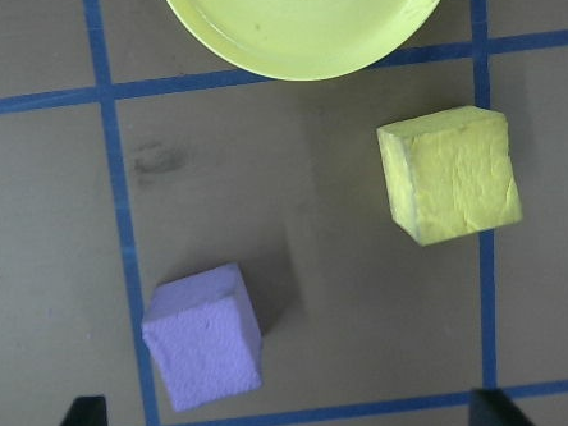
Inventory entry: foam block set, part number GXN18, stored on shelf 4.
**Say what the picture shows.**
The picture shows a purple block, a yellow block and part of a yellow-green dish on a surface with blue grid lines.

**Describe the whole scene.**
Two blocks, one purple and one yellow, rest on a grey-brown surface marked with a grid of blue lines. Part of a round yellow-green dish is visible at the top. Dark, blurry shapes that look like gripper tips show at the bottom corners.

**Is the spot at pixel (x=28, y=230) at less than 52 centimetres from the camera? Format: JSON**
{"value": true}

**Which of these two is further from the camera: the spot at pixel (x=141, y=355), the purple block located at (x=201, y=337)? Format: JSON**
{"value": "spot at pixel (x=141, y=355)"}

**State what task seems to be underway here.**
A gripper seems to be set up to pick up or move blocks on a surface, possibly into the dish.

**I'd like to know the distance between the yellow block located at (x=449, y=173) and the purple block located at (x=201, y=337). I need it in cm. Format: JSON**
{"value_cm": 17}

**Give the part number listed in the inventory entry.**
The part number is GXN18.

